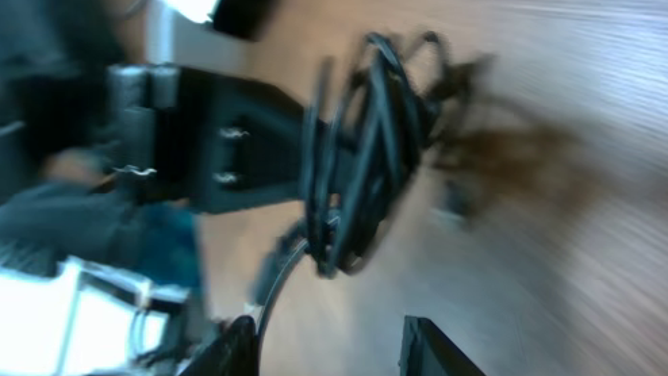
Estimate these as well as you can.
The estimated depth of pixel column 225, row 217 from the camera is 67.1 centimeters.
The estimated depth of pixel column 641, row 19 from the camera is 16.8 centimeters.
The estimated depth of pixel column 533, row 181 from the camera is 20.0 centimeters.
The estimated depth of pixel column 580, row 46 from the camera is 19.0 centimeters.
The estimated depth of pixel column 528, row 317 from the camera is 19.1 centimeters.
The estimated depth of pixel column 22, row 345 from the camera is 244.0 centimeters.
